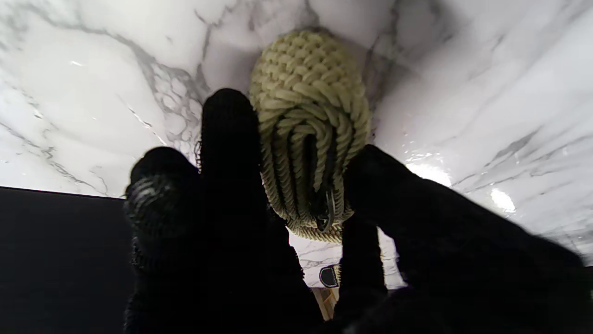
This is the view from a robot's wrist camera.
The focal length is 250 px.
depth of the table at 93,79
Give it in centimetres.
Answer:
Approximately 9.5 cm.
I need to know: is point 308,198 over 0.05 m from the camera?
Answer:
yes
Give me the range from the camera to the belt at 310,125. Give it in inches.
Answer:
Somewhere near 3.4 in.
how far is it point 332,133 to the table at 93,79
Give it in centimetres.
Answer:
approx 9.2 cm
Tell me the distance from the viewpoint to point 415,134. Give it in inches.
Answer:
Close to 5.3 in.
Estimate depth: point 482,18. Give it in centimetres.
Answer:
Approximately 8.3 cm.
